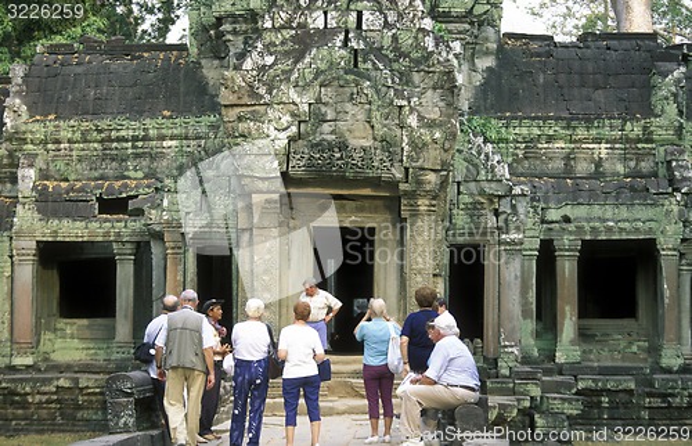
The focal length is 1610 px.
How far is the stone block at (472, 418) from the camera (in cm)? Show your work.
Opposite edges: (454, 418), (486, 418)
Physical size ~ 29.2 cm
Size in the image = 486 - 454 = 32 px
Distance from the camera = focal length * physical size / size in the image = 1610 * 29.2 / 32 = 1469.1 cm
